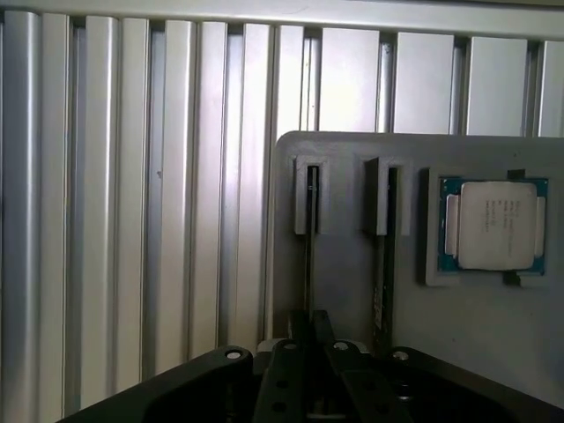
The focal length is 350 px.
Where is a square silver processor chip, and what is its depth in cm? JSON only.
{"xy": [498, 211], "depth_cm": 16.5}
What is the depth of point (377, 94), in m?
0.182
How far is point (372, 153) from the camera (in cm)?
17.6
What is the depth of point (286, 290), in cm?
17.8
